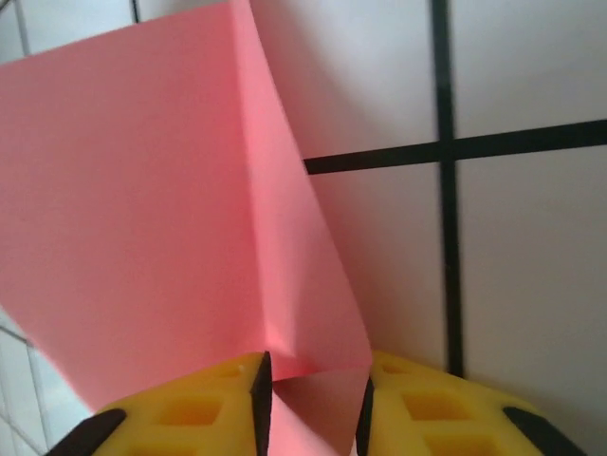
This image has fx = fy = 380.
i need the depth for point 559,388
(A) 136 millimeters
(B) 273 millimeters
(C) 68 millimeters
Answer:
(C)
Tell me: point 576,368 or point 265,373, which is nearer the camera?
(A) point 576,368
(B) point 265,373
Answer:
(A)
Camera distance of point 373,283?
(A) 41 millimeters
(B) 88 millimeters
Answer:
(B)
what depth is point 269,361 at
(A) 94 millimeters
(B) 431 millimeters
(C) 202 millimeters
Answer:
(A)
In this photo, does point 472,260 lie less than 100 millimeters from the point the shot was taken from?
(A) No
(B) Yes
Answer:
(B)
